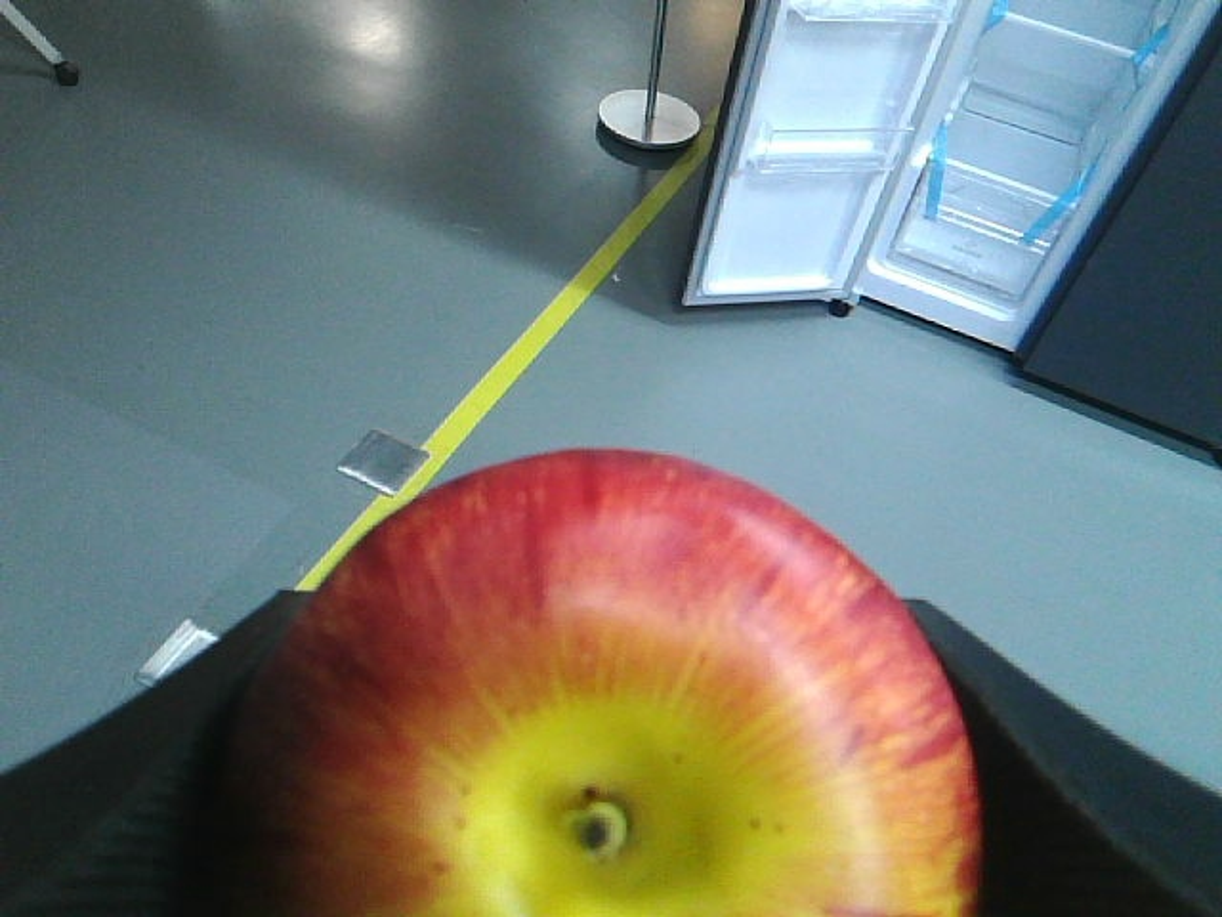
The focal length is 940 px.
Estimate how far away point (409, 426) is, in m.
1.695
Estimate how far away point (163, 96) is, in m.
2.364
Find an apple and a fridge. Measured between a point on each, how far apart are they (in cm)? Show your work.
Apple: at (596, 686), depth ≈ 8.5 cm
Fridge: at (923, 157), depth ≈ 183.8 cm
Gap across the image ≈ 82.8 cm
Depth gap = 183.8 − 8.5 = 175.3 cm
Total distance = √(gap across the image² + depth gap²) = √(82.8² + 175.3²) = 193.9 cm
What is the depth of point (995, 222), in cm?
190.1
